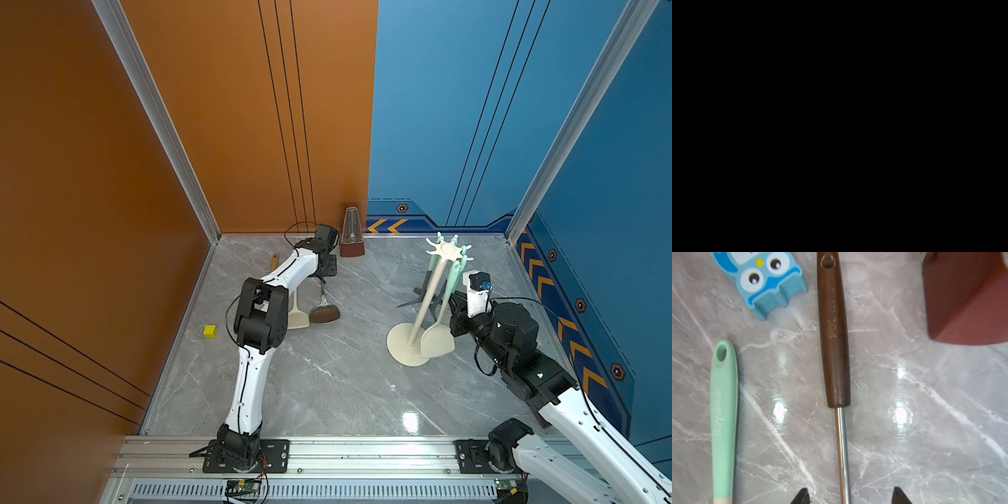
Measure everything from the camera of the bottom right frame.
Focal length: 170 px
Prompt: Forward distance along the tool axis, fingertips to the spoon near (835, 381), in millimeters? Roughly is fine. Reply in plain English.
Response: About 55mm along the axis.

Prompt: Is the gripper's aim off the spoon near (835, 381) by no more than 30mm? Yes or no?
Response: No.

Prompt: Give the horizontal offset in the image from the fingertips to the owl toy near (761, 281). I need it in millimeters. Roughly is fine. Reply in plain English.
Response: Close to 67mm left.

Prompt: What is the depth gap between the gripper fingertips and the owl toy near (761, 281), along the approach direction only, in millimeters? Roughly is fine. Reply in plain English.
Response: 90mm along the approach axis.

